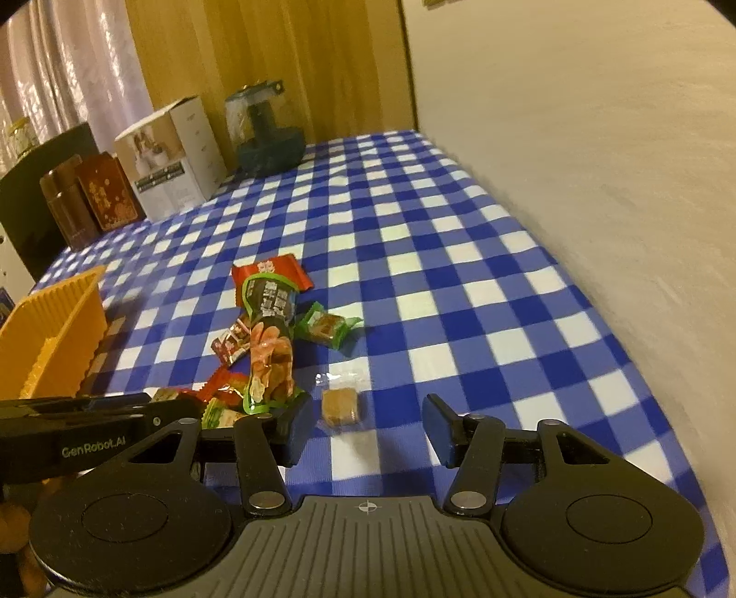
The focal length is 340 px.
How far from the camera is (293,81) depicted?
51.4 cm

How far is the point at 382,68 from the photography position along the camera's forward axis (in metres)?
0.518

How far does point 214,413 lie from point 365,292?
14.9 centimetres

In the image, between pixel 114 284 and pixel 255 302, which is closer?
pixel 255 302

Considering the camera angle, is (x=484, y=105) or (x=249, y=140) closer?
(x=484, y=105)

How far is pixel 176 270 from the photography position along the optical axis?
37.0 centimetres

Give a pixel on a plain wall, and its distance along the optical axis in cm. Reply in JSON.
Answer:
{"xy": [598, 138], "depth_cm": 16.9}

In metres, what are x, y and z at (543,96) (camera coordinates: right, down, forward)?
(0.144, -0.183, 0.210)

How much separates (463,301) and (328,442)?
0.464 ft

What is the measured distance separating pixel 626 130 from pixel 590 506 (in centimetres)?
21.0

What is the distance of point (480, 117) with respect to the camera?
33.8 cm

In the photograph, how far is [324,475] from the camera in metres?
0.175

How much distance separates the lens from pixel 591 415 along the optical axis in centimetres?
16.7

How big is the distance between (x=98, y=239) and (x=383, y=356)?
2.234 ft

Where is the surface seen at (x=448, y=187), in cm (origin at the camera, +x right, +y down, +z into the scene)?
(10.0, -16.3, 39.3)

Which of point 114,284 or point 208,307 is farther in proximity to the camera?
point 114,284

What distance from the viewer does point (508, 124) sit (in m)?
0.283

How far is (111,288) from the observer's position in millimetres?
384
